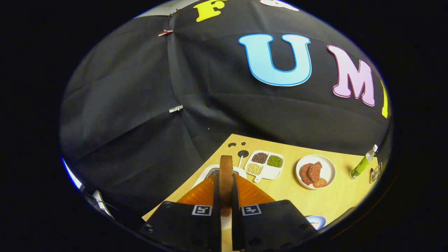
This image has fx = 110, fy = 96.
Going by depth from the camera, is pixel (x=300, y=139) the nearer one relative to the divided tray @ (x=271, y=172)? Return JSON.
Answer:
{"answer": false}
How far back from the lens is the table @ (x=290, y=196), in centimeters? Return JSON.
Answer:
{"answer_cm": 29.4}
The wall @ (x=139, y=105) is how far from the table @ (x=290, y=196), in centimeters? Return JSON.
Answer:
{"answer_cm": 85.5}
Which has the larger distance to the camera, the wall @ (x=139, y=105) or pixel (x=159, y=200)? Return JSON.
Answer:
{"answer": "pixel (x=159, y=200)"}
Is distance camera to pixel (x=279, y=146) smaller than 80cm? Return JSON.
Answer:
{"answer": true}
